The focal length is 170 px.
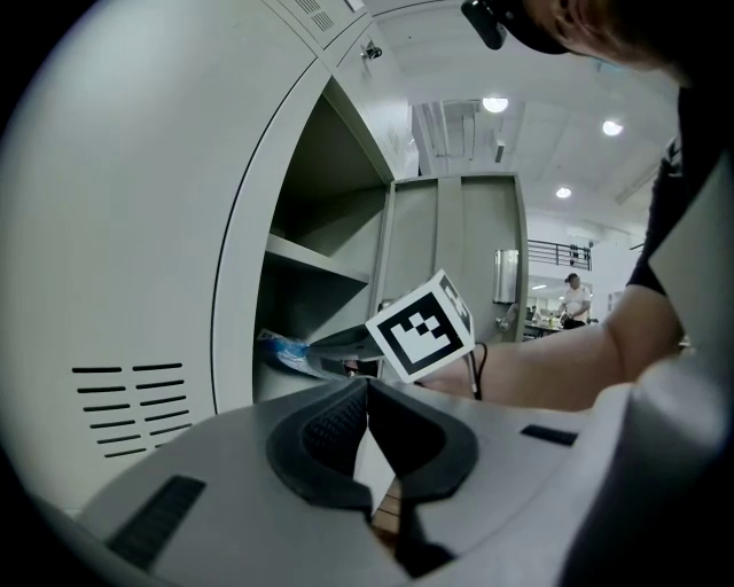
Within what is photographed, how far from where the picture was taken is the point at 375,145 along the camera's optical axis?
24.8cm

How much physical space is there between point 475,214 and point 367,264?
245 millimetres

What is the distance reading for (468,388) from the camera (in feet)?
0.500

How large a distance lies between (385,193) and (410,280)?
22.6 centimetres

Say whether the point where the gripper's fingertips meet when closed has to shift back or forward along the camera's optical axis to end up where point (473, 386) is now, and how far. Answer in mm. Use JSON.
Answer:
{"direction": "forward", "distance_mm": 40}

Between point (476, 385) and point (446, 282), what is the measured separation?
113 mm

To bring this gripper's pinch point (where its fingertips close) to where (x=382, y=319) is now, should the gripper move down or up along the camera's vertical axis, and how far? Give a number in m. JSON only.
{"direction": "up", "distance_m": 0.033}

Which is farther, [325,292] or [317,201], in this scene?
[317,201]

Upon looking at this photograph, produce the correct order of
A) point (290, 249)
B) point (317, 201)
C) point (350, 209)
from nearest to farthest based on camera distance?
point (290, 249), point (350, 209), point (317, 201)

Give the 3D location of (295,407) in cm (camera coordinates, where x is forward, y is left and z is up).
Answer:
(6.2, 3.0, -4.8)

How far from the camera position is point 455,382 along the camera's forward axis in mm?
157

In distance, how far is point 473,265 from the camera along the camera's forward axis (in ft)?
0.870

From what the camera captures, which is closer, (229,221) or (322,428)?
(322,428)

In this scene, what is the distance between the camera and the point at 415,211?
321 mm

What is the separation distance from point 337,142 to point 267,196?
0.237 meters

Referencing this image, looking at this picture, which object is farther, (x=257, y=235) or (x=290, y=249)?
(x=290, y=249)

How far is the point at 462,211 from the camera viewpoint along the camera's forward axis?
27.4 centimetres

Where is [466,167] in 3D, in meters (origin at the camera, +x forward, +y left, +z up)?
(3.979, -2.901, 3.674)

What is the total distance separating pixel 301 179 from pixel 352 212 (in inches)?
6.42

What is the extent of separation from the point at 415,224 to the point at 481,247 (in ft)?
0.425

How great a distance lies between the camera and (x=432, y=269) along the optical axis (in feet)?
0.973

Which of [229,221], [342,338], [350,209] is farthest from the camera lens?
[350,209]

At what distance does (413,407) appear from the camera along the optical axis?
67 mm

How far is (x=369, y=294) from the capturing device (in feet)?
1.282

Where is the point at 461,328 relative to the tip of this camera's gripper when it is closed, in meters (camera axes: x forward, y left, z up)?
(0.009, -0.063, 0.027)

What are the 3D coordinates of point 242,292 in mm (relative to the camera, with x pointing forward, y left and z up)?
(105, 86, 1)

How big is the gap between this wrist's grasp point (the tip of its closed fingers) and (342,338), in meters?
0.123
